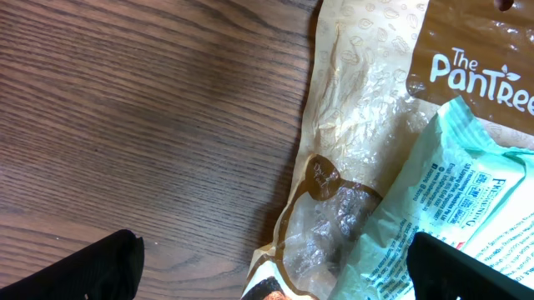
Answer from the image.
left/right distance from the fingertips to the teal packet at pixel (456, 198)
right 6.6 centimeters
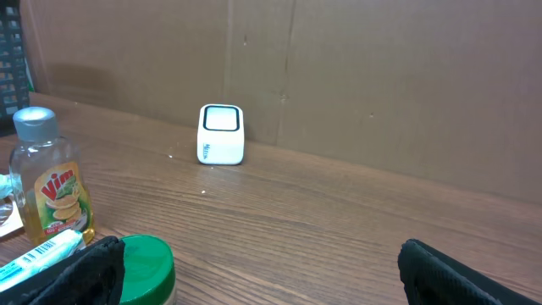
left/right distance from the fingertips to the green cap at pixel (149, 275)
left 9.0 centimeters
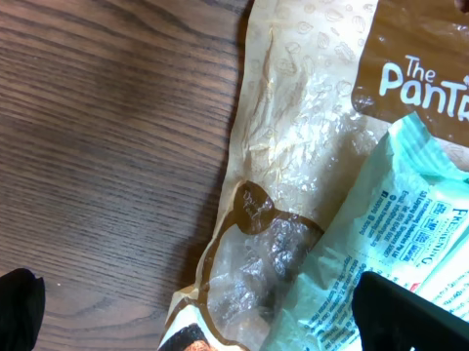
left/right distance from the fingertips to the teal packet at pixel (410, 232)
right 6.7 centimeters
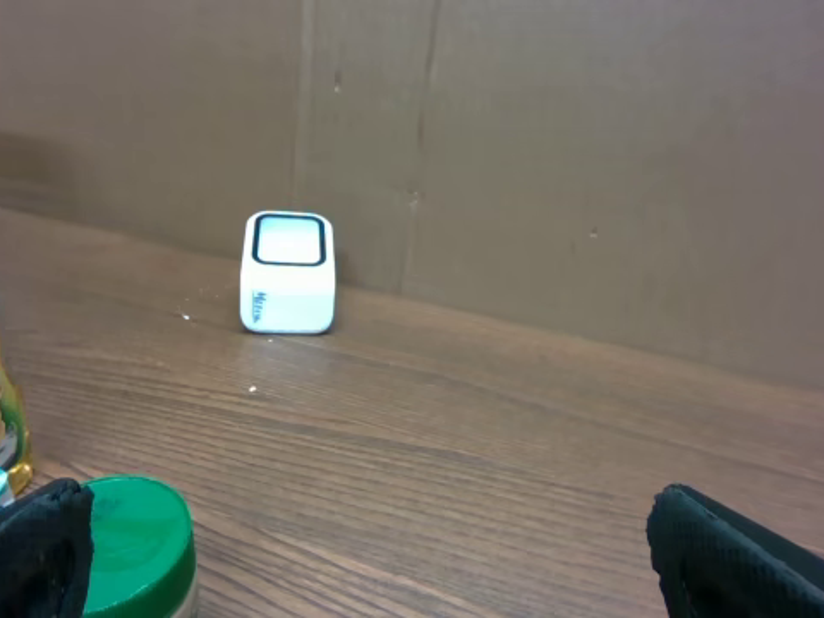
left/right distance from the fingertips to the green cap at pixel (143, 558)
left 9.0 centimeters
